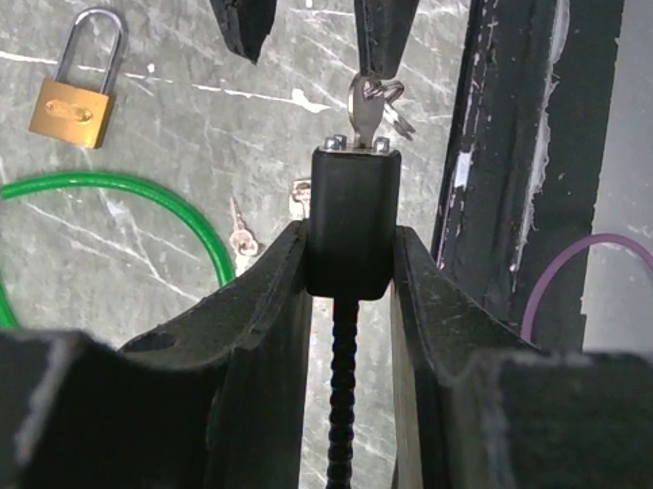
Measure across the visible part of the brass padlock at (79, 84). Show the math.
Real span ≈ 11.6 cm
Edges: (64, 139), (102, 7)
Apparent span = sqrt((102 - 64)^2 + (139 - 7)^2) = 137 px
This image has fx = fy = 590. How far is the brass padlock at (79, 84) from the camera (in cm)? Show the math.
Distance = focal length * real span / apparent span = 590 * 11.6 / 137 = 50.0 cm
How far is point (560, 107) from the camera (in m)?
0.48
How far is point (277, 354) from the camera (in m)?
0.09
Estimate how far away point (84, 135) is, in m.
0.47
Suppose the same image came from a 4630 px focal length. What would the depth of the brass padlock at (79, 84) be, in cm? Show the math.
Distance = focal length * real span / apparent span = 4630 * 11.6 / 137 = 392.0 cm
